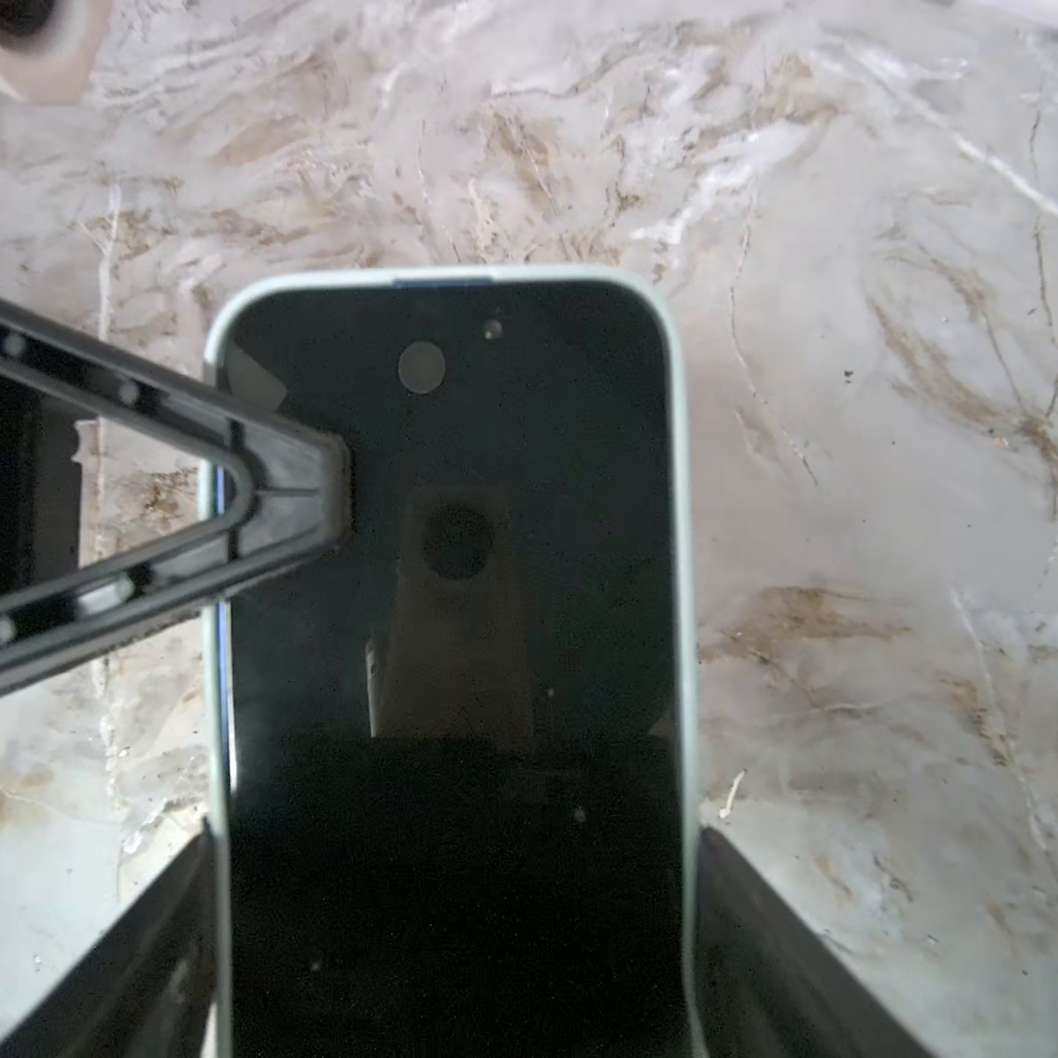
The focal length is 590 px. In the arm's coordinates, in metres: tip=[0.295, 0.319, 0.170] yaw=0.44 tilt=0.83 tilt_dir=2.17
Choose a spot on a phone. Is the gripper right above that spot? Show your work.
Phone: at (449, 685)
Going straight down, the gripper lands at: (451, 862)
Gap right in the image ≈ 0.002 m
Gap up in the image ≈ 0.025 m
Image right, in the arm's axes = (cos(yaw), sin(yaw)) = (cos(0.44), sin(0.44)) = (0.905, 0.426)
Image up, in the arm's axes = (-sin(yaw), cos(yaw)) = (-0.426, 0.905)
Move = gap right · image right + gap up · image up = 0.002 · (0.905, 0.426) + 0.025 · (-0.426, 0.905) = (-0.009, 0.023) m
New position = tip + move = (0.295, 0.319) + (-0.009, 0.023) = (0.286, 0.342) m
Length of the move = √((-0.009)² + 0.023²) = 0.025 m
Lined up (within 0.02 m)? 0.025 ≥ 0.02, so no
